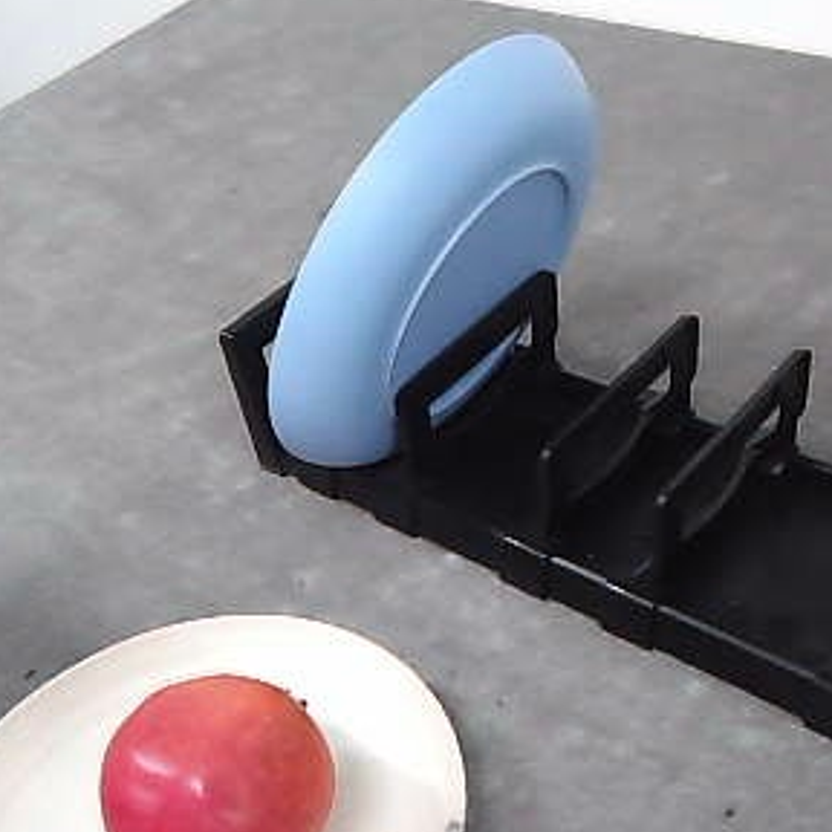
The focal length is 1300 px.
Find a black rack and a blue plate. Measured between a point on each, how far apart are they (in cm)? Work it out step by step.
Black rack: at (781, 570), depth: about 52.8 cm
Blue plate: at (466, 200), depth: about 48.2 cm
Offset in the image plane: about 18.8 cm
Depth offset = 52.8 - 48.2 = 4.6 cm
Straight-line distance = sqrt(offset in the image plane^2 + depth offset^2) = sqrt(18.8^2 + 4.6^2) = 19.4 cm
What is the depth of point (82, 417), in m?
0.693
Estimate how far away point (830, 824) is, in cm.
45.4
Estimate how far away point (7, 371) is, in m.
0.733
